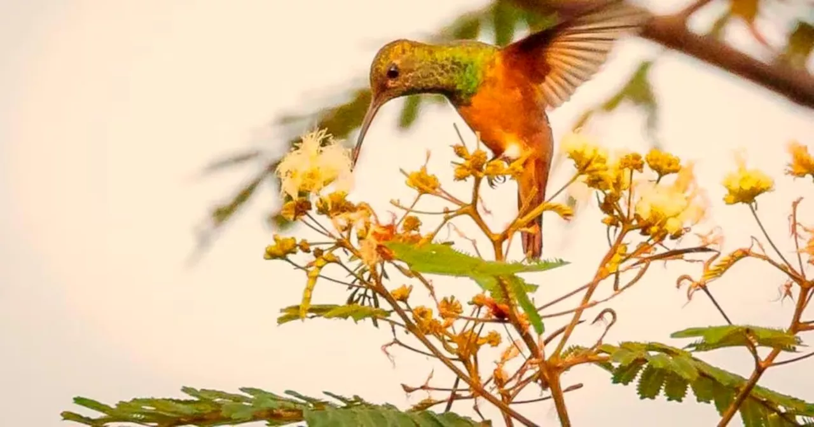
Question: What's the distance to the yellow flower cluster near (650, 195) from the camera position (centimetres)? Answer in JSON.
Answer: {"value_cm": 45}

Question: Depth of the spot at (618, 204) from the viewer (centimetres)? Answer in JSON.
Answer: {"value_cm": 45}

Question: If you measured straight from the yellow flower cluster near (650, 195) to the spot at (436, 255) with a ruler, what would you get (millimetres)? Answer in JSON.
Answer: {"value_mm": 84}

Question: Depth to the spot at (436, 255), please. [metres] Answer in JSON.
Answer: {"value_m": 0.40}

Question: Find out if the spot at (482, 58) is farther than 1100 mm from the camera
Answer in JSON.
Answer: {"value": false}

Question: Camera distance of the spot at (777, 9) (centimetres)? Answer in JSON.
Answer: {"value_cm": 61}

